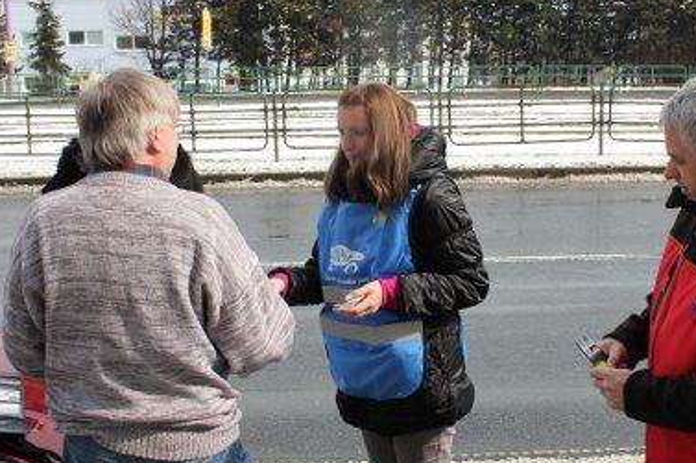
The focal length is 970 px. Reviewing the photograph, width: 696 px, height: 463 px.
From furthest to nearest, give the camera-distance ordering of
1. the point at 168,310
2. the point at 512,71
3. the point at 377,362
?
the point at 512,71
the point at 377,362
the point at 168,310

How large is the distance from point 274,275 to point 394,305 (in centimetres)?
59

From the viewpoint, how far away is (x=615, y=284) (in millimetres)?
7788

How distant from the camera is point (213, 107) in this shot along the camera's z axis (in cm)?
2807

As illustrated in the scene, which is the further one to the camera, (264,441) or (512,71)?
(512,71)

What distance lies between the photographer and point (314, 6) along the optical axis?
5115 centimetres

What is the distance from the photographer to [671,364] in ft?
7.13

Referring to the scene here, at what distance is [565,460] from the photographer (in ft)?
14.0

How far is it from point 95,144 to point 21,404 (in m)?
0.94

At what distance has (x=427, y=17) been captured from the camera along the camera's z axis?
53.8m

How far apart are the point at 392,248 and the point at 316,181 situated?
13287 mm

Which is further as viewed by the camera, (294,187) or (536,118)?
(536,118)

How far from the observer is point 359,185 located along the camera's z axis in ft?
9.28

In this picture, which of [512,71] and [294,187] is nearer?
[294,187]

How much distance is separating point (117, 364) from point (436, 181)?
1130mm

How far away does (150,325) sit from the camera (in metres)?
2.06

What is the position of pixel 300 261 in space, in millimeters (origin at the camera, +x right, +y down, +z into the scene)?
(-443, 274, 9070)

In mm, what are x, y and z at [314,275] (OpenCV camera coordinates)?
(-109, 147, 3230)

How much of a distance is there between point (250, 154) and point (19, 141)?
579 centimetres

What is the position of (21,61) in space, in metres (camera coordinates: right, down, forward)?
(-21.29, -11.09, 64.83)

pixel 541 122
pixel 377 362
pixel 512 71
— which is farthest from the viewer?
pixel 512 71

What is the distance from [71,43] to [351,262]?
231ft

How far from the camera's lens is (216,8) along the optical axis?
5099 cm
